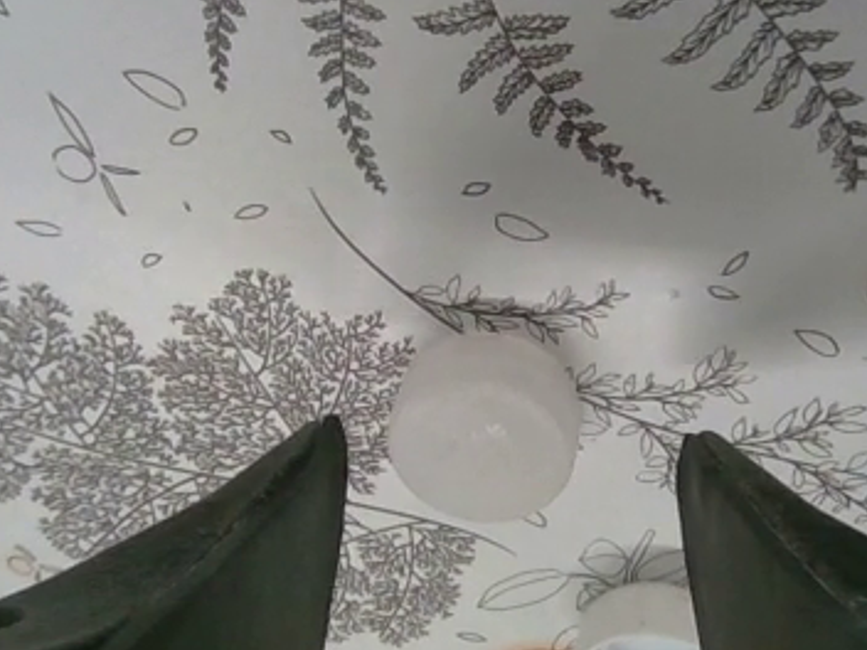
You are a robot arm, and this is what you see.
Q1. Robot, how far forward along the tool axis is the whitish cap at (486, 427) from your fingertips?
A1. 0.5cm more.

